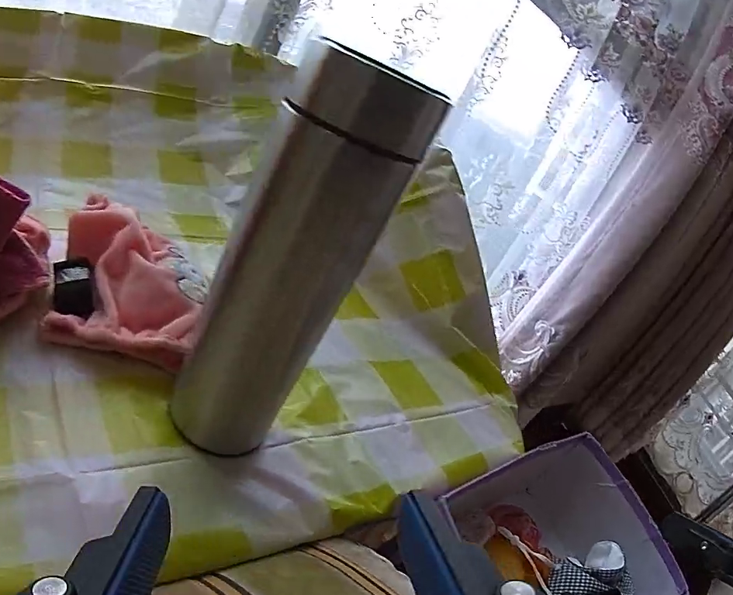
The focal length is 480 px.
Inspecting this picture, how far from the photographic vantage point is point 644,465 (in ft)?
5.891

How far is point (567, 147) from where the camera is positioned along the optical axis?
3.525 ft

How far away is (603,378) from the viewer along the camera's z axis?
69.37 inches

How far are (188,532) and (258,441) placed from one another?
7.3 centimetres

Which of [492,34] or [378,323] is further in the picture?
[492,34]

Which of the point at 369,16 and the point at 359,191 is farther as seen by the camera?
the point at 369,16

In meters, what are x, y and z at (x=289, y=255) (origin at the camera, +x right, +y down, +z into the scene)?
(-0.031, -0.018, 0.194)

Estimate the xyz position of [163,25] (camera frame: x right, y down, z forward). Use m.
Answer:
(-0.264, -0.404, 0.560)

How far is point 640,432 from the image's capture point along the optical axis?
5.230 ft

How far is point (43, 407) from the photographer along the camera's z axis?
216 millimetres

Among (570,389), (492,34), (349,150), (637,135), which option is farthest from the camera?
(570,389)

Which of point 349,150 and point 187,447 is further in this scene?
point 187,447

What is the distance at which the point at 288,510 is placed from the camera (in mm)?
248

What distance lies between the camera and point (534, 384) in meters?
1.352

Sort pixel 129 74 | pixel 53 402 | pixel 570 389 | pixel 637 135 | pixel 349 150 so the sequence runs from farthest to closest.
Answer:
pixel 570 389 → pixel 637 135 → pixel 129 74 → pixel 53 402 → pixel 349 150

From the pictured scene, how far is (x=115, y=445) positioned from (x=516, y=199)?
1106 mm

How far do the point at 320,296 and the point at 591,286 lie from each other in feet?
3.794

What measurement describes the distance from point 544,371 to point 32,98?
135.2 centimetres

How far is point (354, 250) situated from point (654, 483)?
217.3 centimetres

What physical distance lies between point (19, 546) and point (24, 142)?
423 mm

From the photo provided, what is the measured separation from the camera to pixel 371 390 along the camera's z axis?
37.7 cm

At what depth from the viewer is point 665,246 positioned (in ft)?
3.607

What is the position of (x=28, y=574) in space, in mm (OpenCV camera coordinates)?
(-145, 119, 143)
